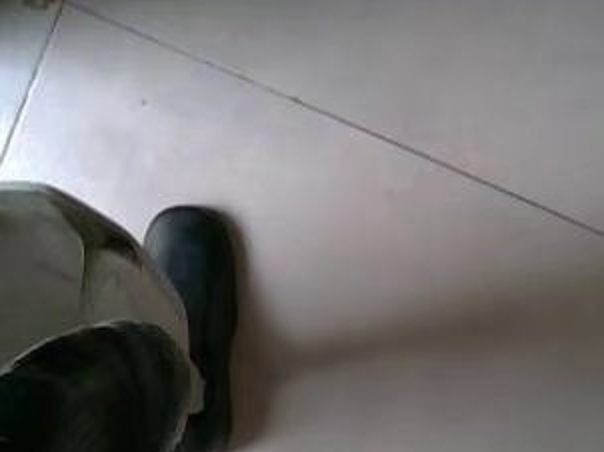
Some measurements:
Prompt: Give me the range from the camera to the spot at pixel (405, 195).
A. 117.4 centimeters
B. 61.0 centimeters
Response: B. 61.0 centimeters

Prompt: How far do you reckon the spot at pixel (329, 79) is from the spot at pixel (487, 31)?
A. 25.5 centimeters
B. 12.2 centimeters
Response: B. 12.2 centimeters

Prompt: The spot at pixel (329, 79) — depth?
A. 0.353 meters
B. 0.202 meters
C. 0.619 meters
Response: C. 0.619 meters

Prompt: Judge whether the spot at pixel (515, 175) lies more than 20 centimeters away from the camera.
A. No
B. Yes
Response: B. Yes

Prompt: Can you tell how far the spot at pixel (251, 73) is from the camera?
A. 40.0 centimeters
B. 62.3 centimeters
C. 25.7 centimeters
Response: B. 62.3 centimeters

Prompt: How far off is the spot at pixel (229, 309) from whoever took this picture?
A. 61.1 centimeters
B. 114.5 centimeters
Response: A. 61.1 centimeters

